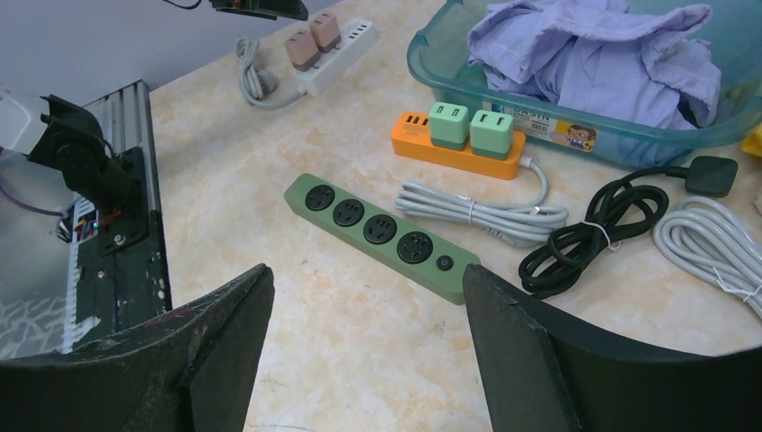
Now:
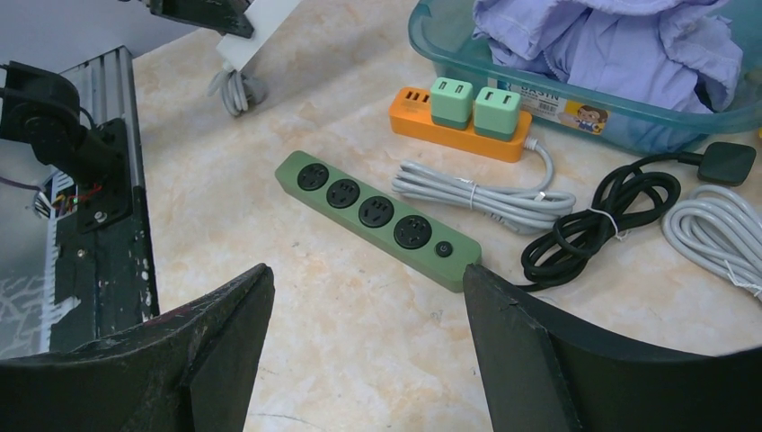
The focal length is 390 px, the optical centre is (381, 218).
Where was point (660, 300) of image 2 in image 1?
[654, 307]
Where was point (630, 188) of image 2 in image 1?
[620, 201]
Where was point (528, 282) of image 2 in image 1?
[527, 292]
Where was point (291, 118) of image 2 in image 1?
[299, 143]
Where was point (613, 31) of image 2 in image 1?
[598, 56]
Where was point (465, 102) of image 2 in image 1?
[461, 124]
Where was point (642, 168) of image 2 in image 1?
[631, 182]
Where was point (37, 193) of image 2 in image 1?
[59, 219]
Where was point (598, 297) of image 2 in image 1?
[593, 306]
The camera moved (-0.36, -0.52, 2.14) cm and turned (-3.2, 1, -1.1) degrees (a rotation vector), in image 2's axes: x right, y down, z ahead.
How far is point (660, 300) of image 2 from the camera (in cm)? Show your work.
Match in image 1: (654, 307)
Lens distortion: small
With the camera's turn undone = (654, 307) rotated by (3.2, -1, 1.1) degrees = (639, 288)
Shift in x = 639 - 660 = -21 px
Pixels from centre = 639 - 381 = 258 px
Depth = (focal length * move right - pixels from centre * move ahead) / shift = (390 * (-0.36) - 258 * 2.14) / (-21) = (-140.4 - 552.12) / (-21) = -692.52 / (-21) = 33.0 cm
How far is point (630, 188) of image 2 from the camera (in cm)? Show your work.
Match in image 1: (620, 201)
Lens distortion: small
With the camera's turn undone = (620, 201) rotated by (3.2, -1, 1.1) degrees = (612, 184)
Shift in x = 612 - 630 = -18 px
Pixels from centre = 612 - 381 = 231 px
Depth = (focal length * move right - pixels from centre * move ahead) / shift = (390 * (-0.36) - 231 * 2.14) / (-18) = (-140.4 - 494.34) / (-18) = -634.74 / (-18) = 35.3 cm
